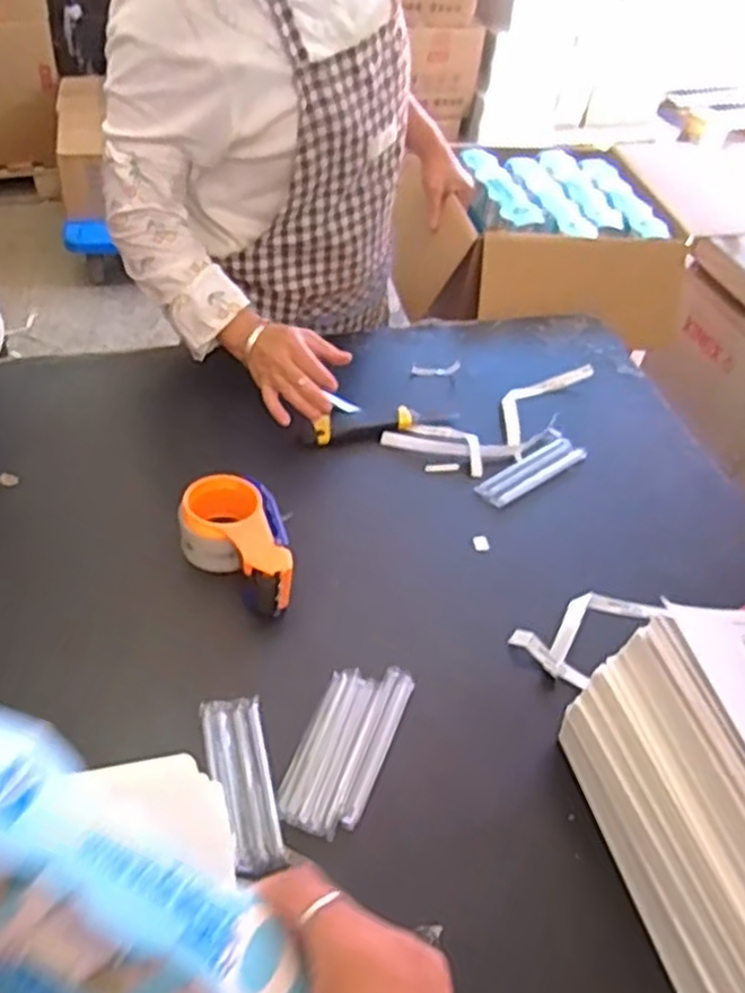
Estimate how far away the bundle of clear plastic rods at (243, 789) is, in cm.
67.8
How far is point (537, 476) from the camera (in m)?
0.919
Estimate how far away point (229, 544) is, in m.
0.787
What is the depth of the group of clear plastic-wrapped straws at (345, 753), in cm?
69.7
